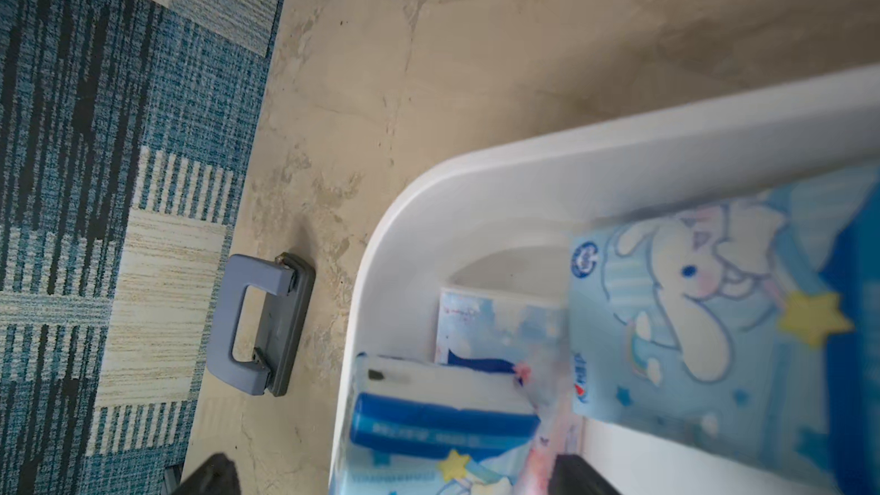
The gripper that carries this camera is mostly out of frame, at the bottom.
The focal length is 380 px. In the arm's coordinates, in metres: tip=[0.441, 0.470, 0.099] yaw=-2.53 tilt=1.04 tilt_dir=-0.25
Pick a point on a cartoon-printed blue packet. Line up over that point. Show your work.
Cartoon-printed blue packet: pixel (425, 490)
Going straight down, the gripper lands at: (413, 474)
Error right in the image: about -0.001 m
Error up in the image: about -0.005 m
Image right, in the arm's axes = (cos(yaw), sin(yaw)) = (cos(-2.53), sin(-2.53)) = (-0.819, -0.574)
Image up, in the arm's axes = (-sin(yaw), cos(yaw)) = (0.574, -0.819)
Move = error right * image right + error up * image up = -0.001 * (-0.819, -0.574) + (-0.005) * (0.574, -0.819) = (-0.002, 0.005) m
New position = tip + move = (0.441, 0.470) + (-0.002, 0.005) = (0.439, 0.475) m
Length of the move = sqrt((-0.002)^2 + 0.005^2) = 0.005 m
Already lined up (within 0.02 m)? 0.005 < 0.02, so yes
